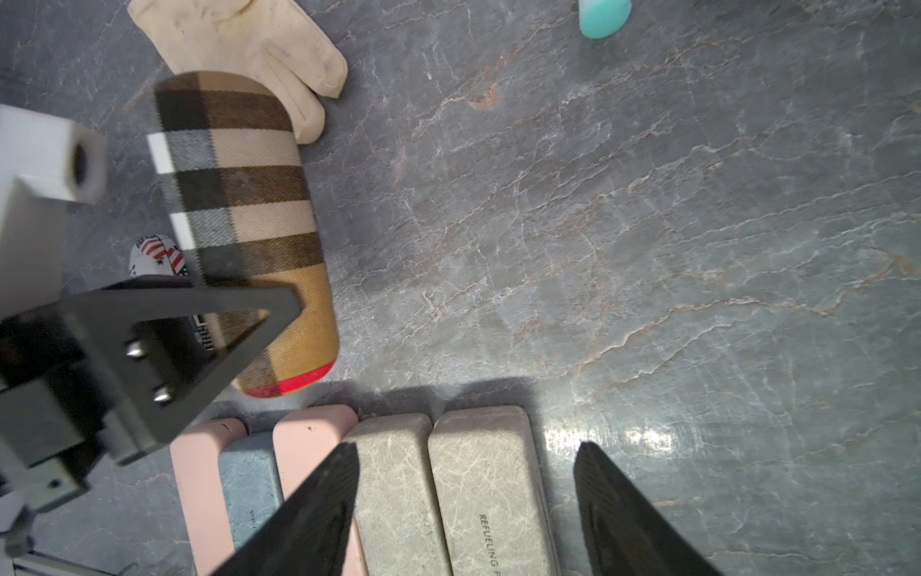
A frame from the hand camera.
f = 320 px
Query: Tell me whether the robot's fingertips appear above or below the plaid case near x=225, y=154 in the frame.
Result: Below
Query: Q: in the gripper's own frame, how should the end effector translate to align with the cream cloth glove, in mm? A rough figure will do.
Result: left: 173; up: 136
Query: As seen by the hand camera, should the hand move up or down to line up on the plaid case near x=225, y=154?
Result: up
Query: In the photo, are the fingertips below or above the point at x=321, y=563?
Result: Above
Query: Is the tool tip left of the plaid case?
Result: Nope
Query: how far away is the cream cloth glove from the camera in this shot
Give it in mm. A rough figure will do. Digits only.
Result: 268
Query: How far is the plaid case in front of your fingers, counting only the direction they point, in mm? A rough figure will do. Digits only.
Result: 92
